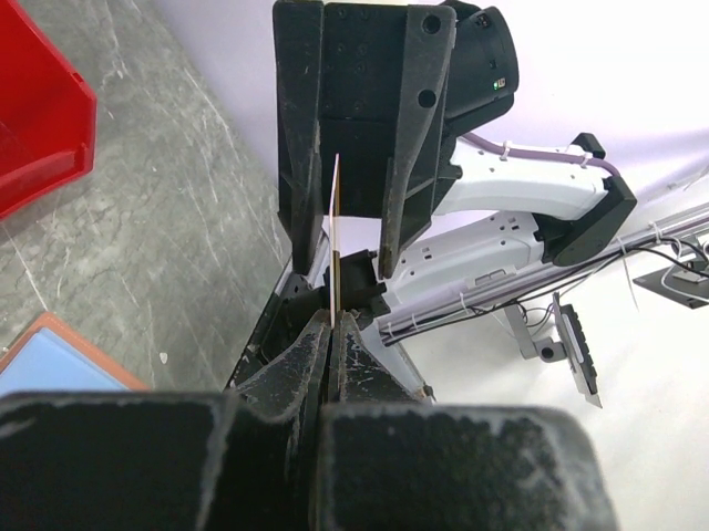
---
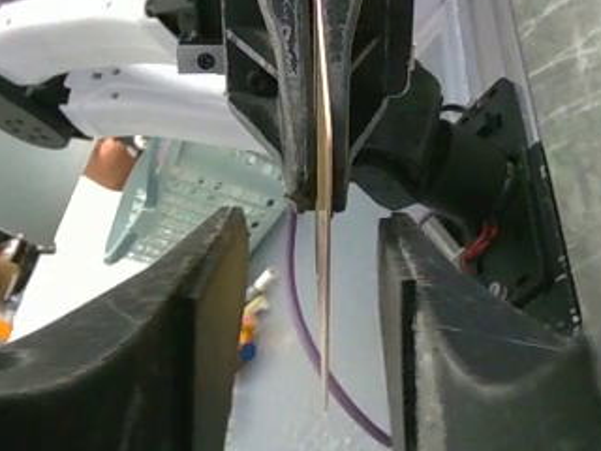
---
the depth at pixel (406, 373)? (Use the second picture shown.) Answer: 0.114 m
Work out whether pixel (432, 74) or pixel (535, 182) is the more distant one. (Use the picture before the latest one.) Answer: pixel (535, 182)
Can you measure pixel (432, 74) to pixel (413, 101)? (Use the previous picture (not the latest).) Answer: 0.016 m
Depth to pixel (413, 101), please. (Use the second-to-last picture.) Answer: 0.184 m
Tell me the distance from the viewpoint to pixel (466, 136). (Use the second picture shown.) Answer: 0.505 m
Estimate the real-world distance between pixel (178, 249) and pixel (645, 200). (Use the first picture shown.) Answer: 0.813 m
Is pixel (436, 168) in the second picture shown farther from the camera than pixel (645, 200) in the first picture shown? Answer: no
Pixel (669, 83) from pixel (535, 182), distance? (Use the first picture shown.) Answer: 0.514 m
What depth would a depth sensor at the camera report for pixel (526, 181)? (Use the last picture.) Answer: 0.502 m
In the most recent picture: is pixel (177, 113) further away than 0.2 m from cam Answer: yes
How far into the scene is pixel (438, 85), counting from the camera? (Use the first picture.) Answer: 0.187 m
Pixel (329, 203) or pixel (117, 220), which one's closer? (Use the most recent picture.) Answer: pixel (329, 203)
